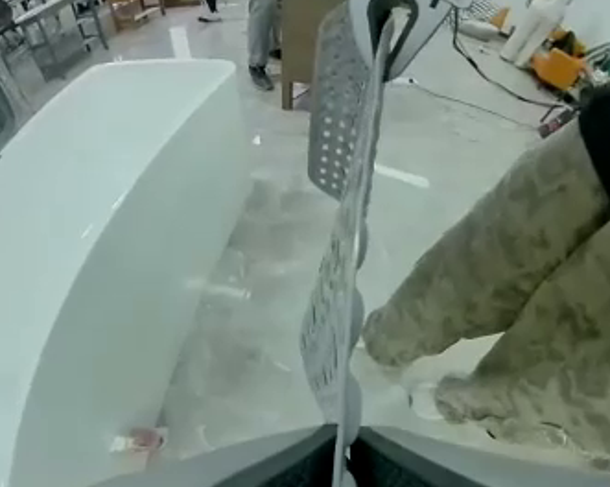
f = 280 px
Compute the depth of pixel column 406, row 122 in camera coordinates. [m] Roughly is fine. around 1.68m
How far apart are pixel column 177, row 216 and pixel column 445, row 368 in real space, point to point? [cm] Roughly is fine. around 103cm
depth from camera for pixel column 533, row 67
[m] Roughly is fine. around 2.49m
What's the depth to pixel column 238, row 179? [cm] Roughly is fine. around 115cm
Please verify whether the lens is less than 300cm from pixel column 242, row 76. yes
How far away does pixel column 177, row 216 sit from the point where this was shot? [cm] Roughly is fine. around 78cm
